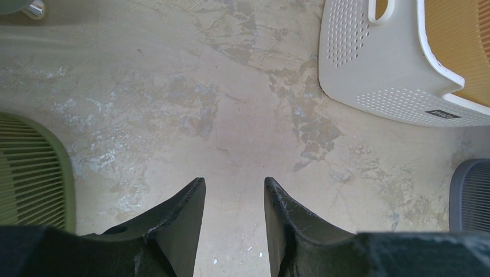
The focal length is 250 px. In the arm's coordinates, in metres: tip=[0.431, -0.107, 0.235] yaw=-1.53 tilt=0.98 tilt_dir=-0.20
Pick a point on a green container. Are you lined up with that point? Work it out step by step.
Green container: pixel (36, 173)
Where the gripper would land if lowered vertically: (191, 171)
Gap right in the picture ≈ -0.156 m
Gap up in the picture ≈ 0.000 m
Picture right, in the arm's axes = (cos(yaw), sin(yaw)) = (cos(-1.53), sin(-1.53)) = (0.041, -0.999)
Picture up, in the arm's axes = (-sin(yaw), cos(yaw)) = (0.999, 0.041)
Move = gap right · picture right + gap up · picture up = -0.156 · (0.041, -0.999) + 0.000 · (0.999, 0.041) = (-0.006, 0.156) m
Goal = tip + move = (0.431, -0.107) + (-0.006, 0.156) = (0.425, 0.049) m
Length of the move = √((-0.006)² + 0.156²) = 0.156 m
Lined up (within 0.02 m)? 0.156 ≥ 0.02, so no
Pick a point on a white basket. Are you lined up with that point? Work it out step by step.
White basket: pixel (383, 75)
Where the gripper would land if lowered vertically: (191, 171)
Gap right in the picture ≈ 0.214 m
Gap up in the picture ≈ 0.119 m
Picture right, in the arm's axes = (cos(yaw), sin(yaw)) = (cos(-1.53), sin(-1.53)) = (0.041, -0.999)
Picture up, in the arm's axes = (-sin(yaw), cos(yaw)) = (0.999, 0.041)
Move = gap right · picture right + gap up · picture up = 0.214 · (0.041, -0.999) + 0.119 · (0.999, 0.041) = (0.128, -0.209) m
Goal = tip + move = (0.431, -0.107) + (0.128, -0.209) = (0.559, -0.316) m
Length of the move = √(0.128² + (-0.209)²) = 0.245 m
Lined up (within 0.02 m)? 0.245 ≥ 0.02, so no
